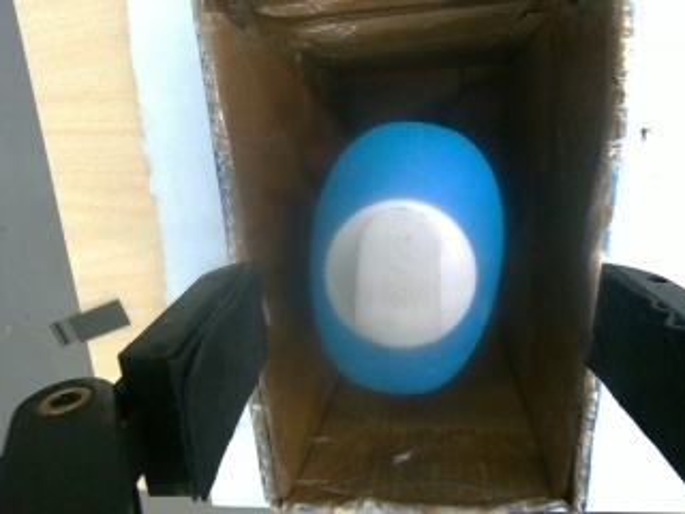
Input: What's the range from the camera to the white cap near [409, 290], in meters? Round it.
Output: Approximately 0.09 m
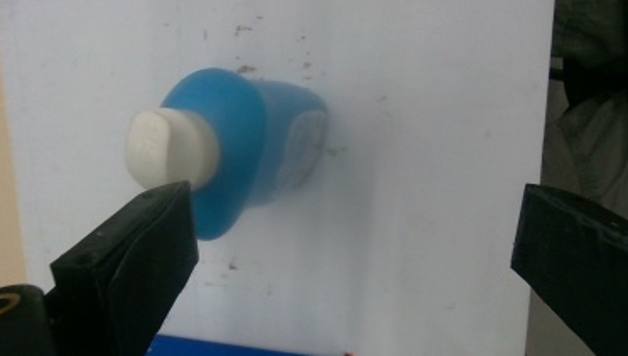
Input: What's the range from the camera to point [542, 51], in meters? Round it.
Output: Approximately 0.27 m
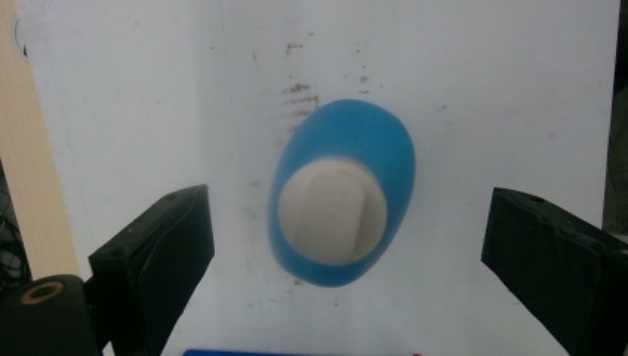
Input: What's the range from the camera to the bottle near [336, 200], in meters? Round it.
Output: Approximately 0.08 m
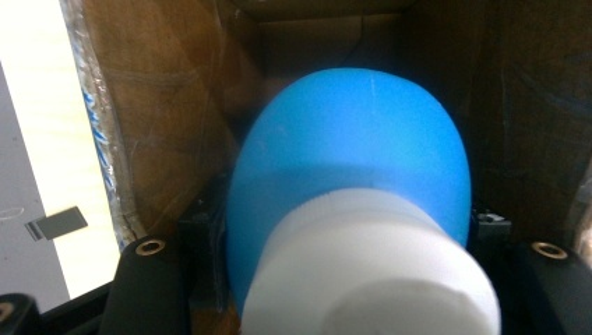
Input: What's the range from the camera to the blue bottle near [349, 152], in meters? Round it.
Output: Approximately 0.08 m
